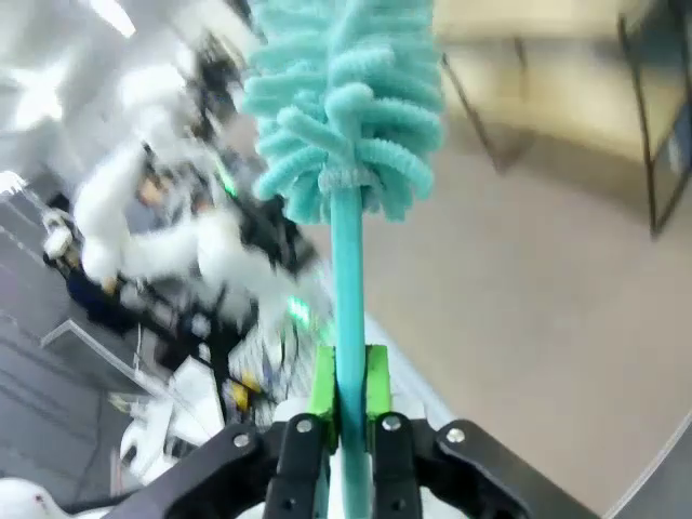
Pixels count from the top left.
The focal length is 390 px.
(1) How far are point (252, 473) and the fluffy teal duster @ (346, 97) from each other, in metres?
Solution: 0.101 m
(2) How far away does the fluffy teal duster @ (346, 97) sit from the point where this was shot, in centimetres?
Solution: 9.7 cm
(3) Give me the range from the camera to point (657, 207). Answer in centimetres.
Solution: 51.4 cm
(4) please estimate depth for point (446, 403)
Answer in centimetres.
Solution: 59.4 cm
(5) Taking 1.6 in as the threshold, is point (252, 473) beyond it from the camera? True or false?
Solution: true
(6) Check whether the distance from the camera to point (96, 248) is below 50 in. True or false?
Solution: true
